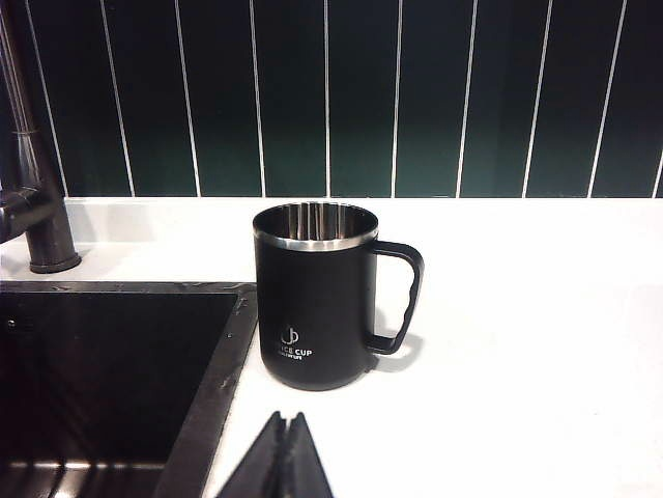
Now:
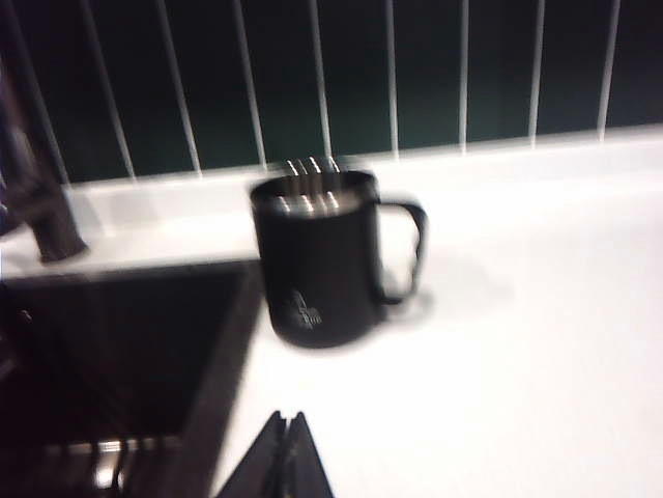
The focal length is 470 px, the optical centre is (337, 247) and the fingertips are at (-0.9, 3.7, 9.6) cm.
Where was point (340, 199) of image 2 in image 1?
[340, 234]
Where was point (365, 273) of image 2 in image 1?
[358, 311]
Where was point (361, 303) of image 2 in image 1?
[351, 340]
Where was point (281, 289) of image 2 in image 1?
[274, 320]
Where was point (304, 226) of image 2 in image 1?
[302, 257]
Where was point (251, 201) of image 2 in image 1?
[252, 227]
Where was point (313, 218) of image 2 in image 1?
[312, 250]
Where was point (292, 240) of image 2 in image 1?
[290, 270]
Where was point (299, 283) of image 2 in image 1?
[293, 315]
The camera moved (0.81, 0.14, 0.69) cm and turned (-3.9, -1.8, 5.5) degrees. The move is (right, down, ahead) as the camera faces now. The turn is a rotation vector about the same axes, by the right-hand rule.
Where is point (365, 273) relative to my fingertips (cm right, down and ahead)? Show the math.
Same point in image 1: (358, 311)
Lens distortion: small
Without the rotation = (358, 311) rotated by (3.9, 1.8, -5.5) degrees = (377, 276)
Parallax in x = 377 − 365 = 12 px
Pixels from centre = 377 − 337 = 40 px
Depth = (focal length × move right − pixels from centre × move ahead) ÷ parallax = (470 × 0.81 − 40 × 0.69) ÷ 12 = (380.7 − 27.6) ÷ 12 = 353.1 ÷ 12 = 29.4 cm
Right of the camera = (x − centre x) × depth ÷ focal length = (365 − 337) × 29.4 ÷ 470 = 1.8 cm
Down from the camera = (y − centre y) × depth ÷ focal length = (273 − 247) × 29.4 ÷ 470 = 1.6 cm
From the fingertips = (right, down, depth) − fingertips = (1.8, 1.6, 29.4) − (-0.9, 3.7, 9.6) = (2.7, -2.1, 19.8) cm
Between the fingers? no
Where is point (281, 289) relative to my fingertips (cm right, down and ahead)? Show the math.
Same point in image 1: (274, 320)
Lens distortion: small
Without the rotation = (274, 320) rotated by (3.9, 1.8, -5.5) degrees = (295, 292)
Parallax in x = 295 − 281 = 14 px
Pixels from centre = 295 − 337 = -42 px
Depth = (focal length × move right − pixels from centre × move ahead) ÷ parallax = (470 × 0.81 − (-42) × 0.69) ÷ 14 = (380.7 − (-28.98)) ÷ 14 = 409.68 ÷ 14 = 29.3 cm
Right of the camera = (x − centre x) × depth ÷ focal length = (281 − 337) × 29.3 ÷ 470 = -3.5 cm
Down from the camera = (y − centre y) × depth ÷ focal length = (289 − 247) × 29.3 ÷ 470 = 2.6 cm
From the fingertips = (right, down, depth) − fingertips = (-3.5, 2.6, 29.3) − (-0.9, 3.7, 9.6) = (-2.6, -1.1, 19.7) cm
Between the fingers? no
